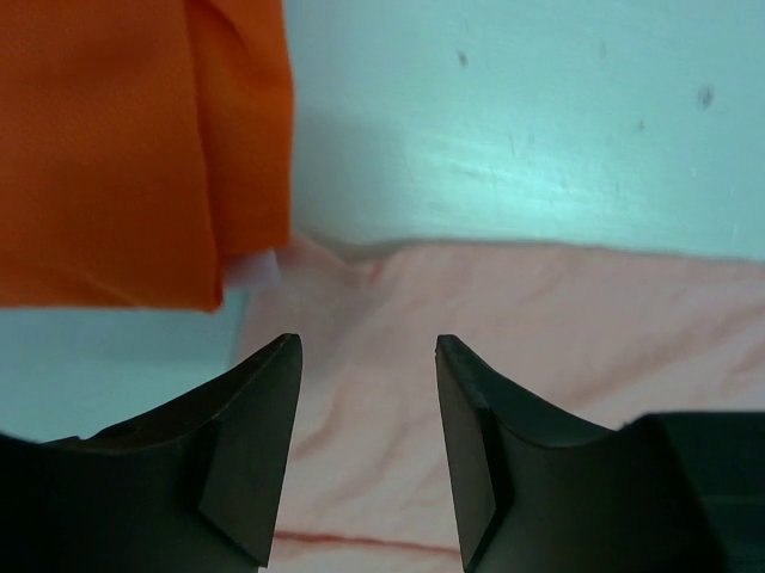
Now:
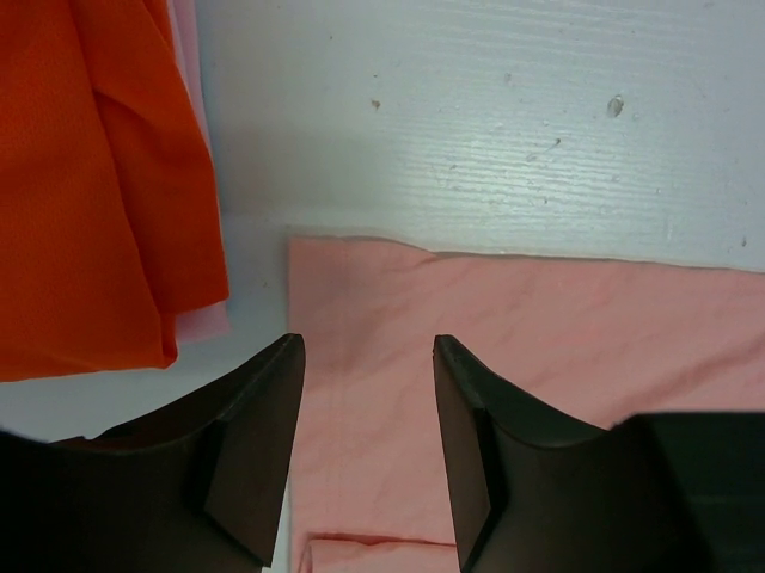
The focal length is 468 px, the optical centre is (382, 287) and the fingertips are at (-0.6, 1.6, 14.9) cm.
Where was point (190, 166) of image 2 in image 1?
[271, 91]
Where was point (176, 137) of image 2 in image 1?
[261, 54]
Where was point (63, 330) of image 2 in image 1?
[111, 255]
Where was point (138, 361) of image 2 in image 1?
[184, 301]
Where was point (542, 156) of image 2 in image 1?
[621, 142]
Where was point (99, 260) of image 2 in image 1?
[162, 182]
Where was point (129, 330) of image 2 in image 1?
[182, 265]
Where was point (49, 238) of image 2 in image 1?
[111, 148]
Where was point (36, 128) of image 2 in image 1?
[112, 16]
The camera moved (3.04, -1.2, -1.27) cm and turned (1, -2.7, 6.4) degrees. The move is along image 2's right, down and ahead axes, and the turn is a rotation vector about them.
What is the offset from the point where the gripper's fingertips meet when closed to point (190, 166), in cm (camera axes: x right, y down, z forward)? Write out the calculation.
Same point in image 1: (271, 91)
Lens distortion: small
Without the rotation = (271, 91) rotated by (-1, 2.7, -6.4) degrees = (274, 115)
Shift in x = 274 − 190 = 84 px
Pixels from centre = 274 − 382 = -108 px
Depth = (focal length × move right − pixels from centre × move ahead) ÷ shift = (468 × 3.04 − (-108) × (-1.27)) ÷ 84 = (1422.72 − 137.16) ÷ 84 = 1285.56 ÷ 84 = 15.3 cm
Right of the camera = (x − centre x) × depth ÷ focal length = (190 − 382) × 15.3 ÷ 468 = -6.3 cm
Down from the camera = (y − centre y) × depth ÷ focal length = (166 − 287) × 15.3 ÷ 468 = -4.0 cm
From the fingertips = (right, down, depth) − fingertips = (-6.3, -4.0, 15.3) − (-0.6, 1.6, 14.9) = (-5.7, -5.6, 0.4) cm
Between the fingers? no
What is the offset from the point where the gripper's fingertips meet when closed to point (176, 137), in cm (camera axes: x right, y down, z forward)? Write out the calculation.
Same point in image 1: (261, 54)
Lens distortion: small
Without the rotation = (261, 54) rotated by (-1, 2.7, -6.4) degrees = (261, 80)
Shift in x = 261 − 176 = 85 px
Pixels from centre = 261 − 382 = -121 px
Depth = (focal length × move right − pixels from centre × move ahead) ÷ shift = (468 × 3.04 − (-121) × (-1.27)) ÷ 85 = (1422.72 − 153.67) ÷ 85 = 1269.05 ÷ 85 = 14.9 cm
Right of the camera = (x − centre x) × depth ÷ focal length = (176 − 382) × 14.9 ÷ 468 = -6.6 cm
Down from the camera = (y − centre y) × depth ÷ focal length = (137 − 287) × 14.9 ÷ 468 = -4.8 cm
From the fingertips = (right, down, depth) − fingertips = (-6.6, -4.8, 14.9) − (-0.6, 1.6, 14.9) = (-6.0, -6.4, 0.0) cm
Between the fingers? no
